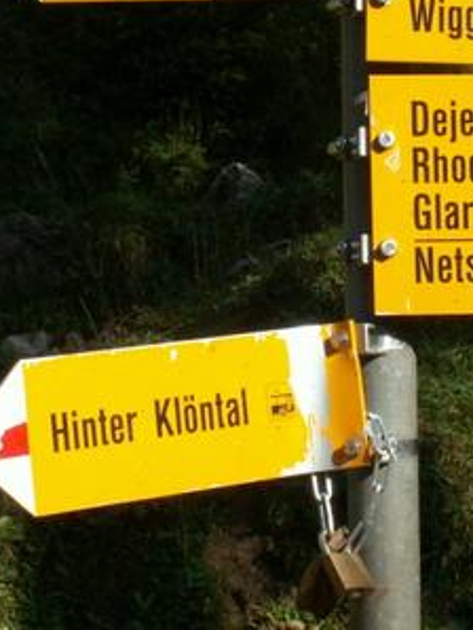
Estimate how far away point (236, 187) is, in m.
5.94
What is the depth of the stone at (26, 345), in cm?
530.0
